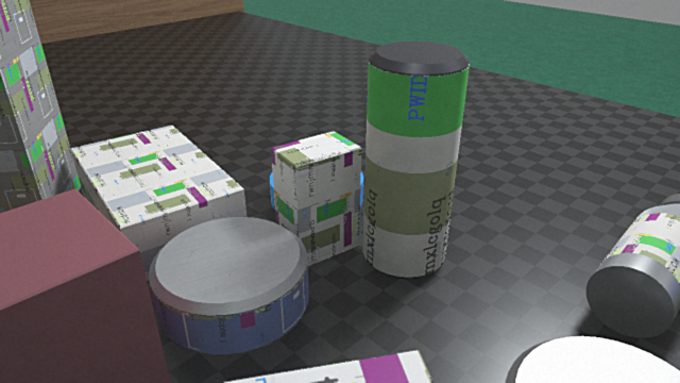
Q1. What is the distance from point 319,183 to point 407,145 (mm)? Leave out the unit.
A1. 62

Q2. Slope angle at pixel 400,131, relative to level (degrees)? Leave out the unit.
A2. 90

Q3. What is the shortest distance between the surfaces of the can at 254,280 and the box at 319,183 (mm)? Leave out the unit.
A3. 5

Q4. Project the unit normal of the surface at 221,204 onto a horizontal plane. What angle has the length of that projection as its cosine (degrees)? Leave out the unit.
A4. 0

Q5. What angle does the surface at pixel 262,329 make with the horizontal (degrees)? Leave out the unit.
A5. 90

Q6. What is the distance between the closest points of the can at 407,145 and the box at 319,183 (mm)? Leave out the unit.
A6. 4

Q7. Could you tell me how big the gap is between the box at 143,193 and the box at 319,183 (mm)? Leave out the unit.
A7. 20

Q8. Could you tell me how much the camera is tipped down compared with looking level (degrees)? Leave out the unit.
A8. 30

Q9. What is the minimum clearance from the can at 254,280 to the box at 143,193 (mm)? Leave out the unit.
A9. 7

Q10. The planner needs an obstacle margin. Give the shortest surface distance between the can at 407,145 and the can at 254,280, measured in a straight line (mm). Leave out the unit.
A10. 42

